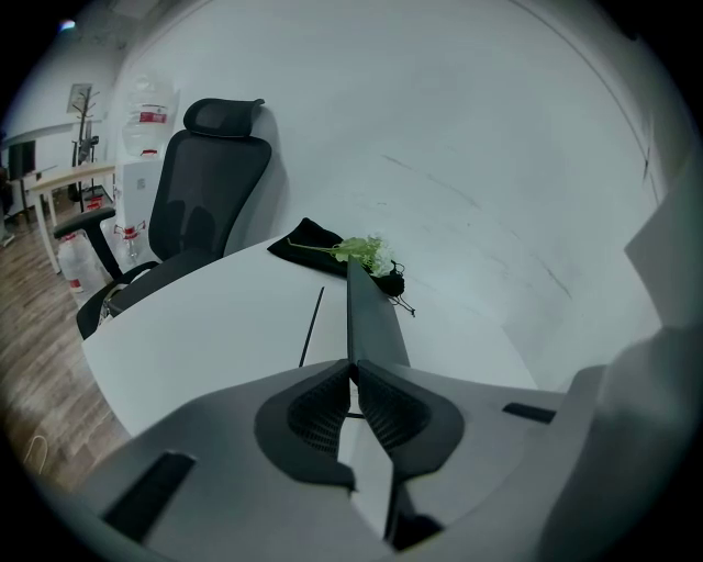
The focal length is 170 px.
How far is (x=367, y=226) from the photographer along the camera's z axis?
0.513 metres

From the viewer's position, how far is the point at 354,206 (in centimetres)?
49.4

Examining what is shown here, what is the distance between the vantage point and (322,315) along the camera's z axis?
9.95 inches

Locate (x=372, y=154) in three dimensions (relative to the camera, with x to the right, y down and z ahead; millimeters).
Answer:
(60, -378, 415)

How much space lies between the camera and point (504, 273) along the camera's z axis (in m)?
0.474

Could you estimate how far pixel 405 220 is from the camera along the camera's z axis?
0.481 m

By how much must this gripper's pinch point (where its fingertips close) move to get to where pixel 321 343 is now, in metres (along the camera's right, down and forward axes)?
(-0.049, 0.027, 0.099)

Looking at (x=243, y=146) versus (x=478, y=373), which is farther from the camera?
(x=243, y=146)

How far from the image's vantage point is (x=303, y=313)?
244 mm

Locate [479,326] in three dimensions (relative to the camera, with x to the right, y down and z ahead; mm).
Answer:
(424, 149, 465)

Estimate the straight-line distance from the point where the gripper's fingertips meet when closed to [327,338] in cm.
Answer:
11.9

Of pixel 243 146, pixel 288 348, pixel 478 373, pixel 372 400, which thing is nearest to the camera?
pixel 372 400

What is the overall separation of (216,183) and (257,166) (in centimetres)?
16.7

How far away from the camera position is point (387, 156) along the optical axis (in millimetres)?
411

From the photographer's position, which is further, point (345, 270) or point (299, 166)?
point (299, 166)

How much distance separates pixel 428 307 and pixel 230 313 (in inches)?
17.29

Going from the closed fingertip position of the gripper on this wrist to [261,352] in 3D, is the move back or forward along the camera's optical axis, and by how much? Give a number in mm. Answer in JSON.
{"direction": "forward", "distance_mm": 60}

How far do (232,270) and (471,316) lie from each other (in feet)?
2.276

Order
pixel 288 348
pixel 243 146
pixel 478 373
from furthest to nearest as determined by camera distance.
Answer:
pixel 243 146, pixel 478 373, pixel 288 348

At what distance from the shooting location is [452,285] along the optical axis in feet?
1.767

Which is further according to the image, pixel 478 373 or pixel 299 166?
pixel 299 166

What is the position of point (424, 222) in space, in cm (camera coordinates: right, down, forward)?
(22.2, -18.5, 47.1)

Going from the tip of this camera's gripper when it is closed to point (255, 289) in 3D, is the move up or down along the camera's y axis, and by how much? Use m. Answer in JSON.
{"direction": "up", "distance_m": 0.042}

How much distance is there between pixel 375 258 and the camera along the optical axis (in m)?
0.382

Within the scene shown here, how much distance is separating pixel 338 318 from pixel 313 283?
0.311 ft

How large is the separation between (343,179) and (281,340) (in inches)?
18.90

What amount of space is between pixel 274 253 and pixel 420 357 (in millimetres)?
355
